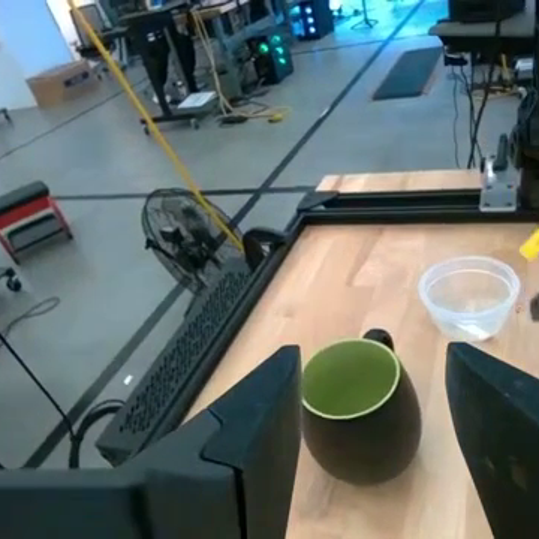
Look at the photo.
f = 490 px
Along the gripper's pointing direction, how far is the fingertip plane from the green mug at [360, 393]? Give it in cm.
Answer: 26.1 centimetres
